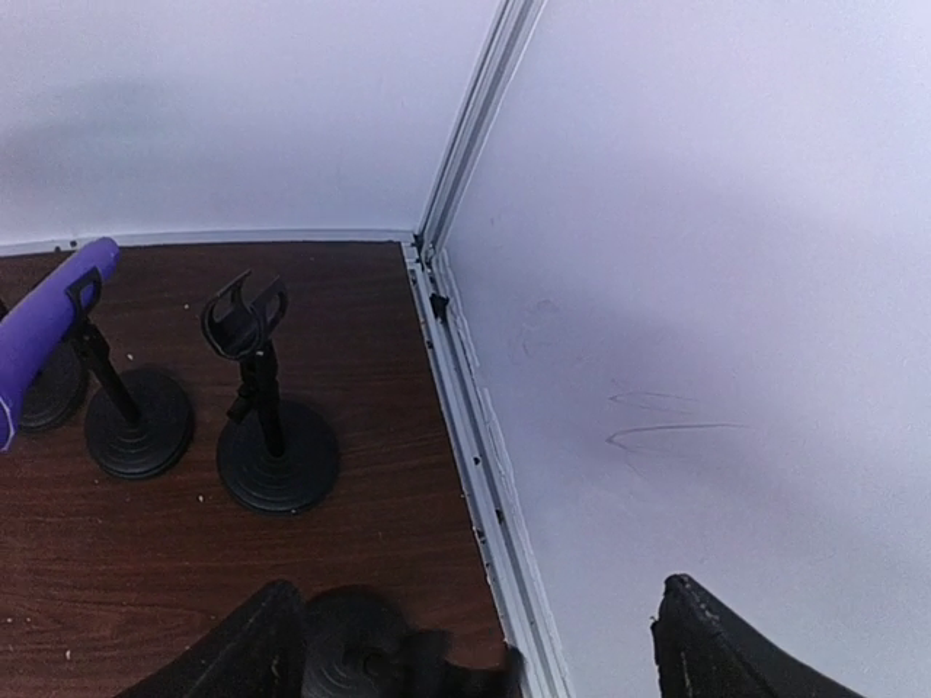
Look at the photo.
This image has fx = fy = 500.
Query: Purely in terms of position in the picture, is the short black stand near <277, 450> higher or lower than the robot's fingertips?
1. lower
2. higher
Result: 2.
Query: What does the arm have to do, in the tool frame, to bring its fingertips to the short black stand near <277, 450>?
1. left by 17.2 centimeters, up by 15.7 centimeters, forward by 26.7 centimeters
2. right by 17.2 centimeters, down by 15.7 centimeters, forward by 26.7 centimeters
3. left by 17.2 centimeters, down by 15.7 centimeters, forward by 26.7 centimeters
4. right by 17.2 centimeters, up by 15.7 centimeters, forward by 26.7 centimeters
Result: 3.
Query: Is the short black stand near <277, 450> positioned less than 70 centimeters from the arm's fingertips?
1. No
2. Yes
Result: 2.
